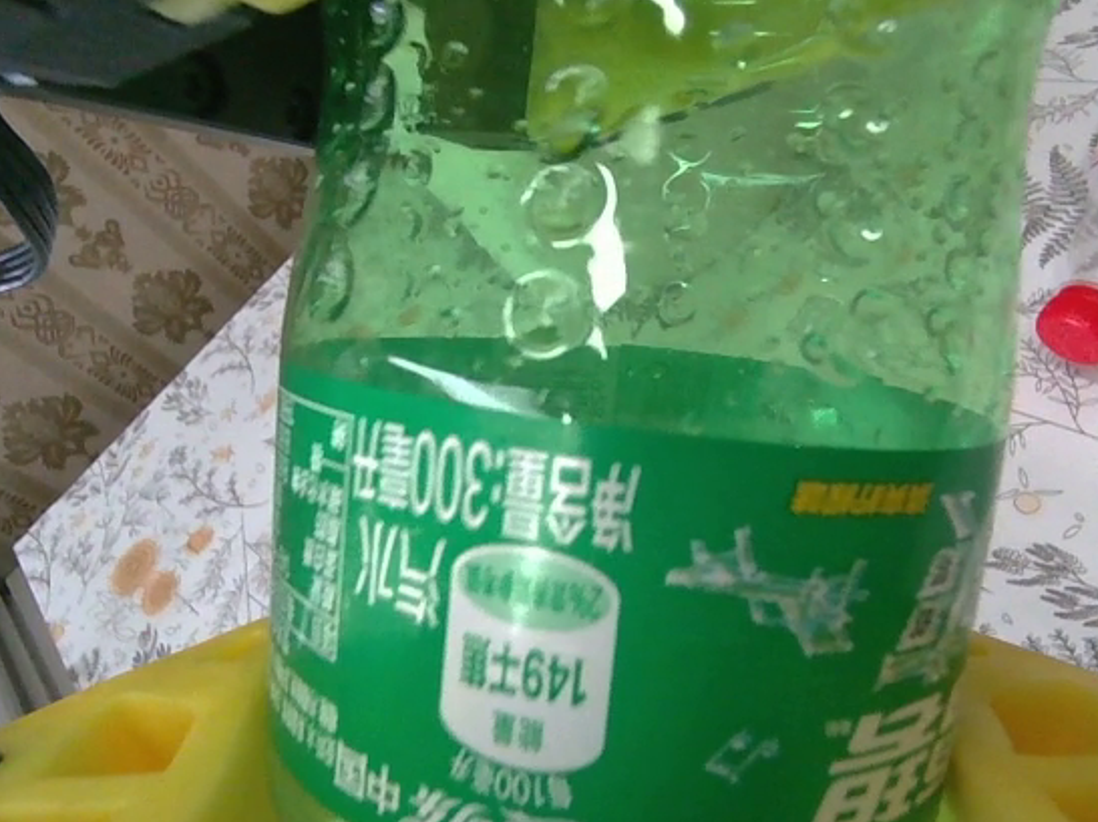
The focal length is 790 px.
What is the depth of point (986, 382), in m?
0.062
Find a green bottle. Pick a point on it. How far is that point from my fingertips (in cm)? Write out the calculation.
Where the fingertips would meet: pixel (592, 660), depth ≈ 9.3 cm
Green bottle: pixel (650, 342), depth ≈ 5.6 cm
Forward = object depth - fingertip depth = 5.6 - 9.3 = -3.7 cm
Right of the fingertips ≈ 0.4 cm
Down from the fingertips ≈ -3.7 cm
Total distance = √(forward² + right² + down²) = √((-3.7)² + 0.4² + (-3.7)²) = 5.2 cm
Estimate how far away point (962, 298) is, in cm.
6.1
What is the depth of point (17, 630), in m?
0.555
